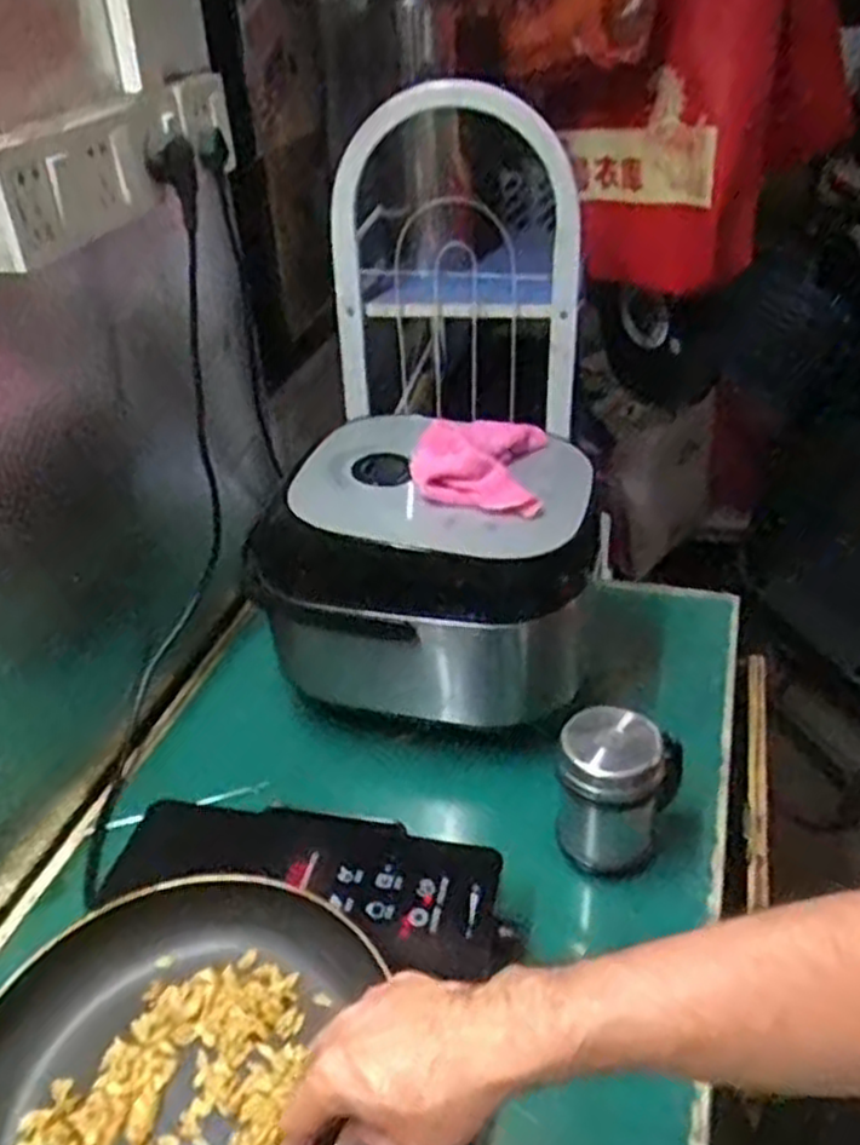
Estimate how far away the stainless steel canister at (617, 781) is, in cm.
79.2
